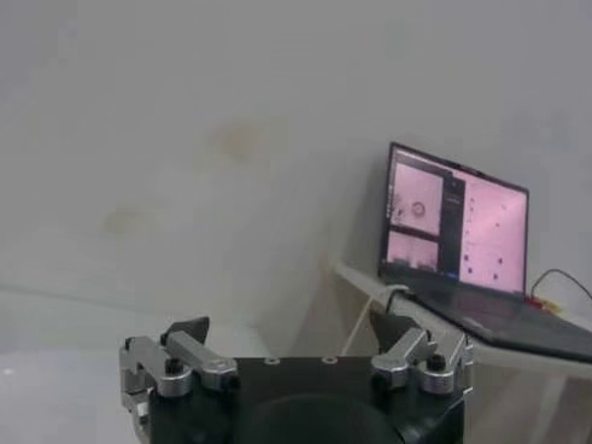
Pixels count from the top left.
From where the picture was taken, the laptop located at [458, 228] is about 797 mm away.
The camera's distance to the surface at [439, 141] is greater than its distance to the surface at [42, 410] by 489 mm.
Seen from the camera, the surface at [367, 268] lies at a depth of 825 mm.
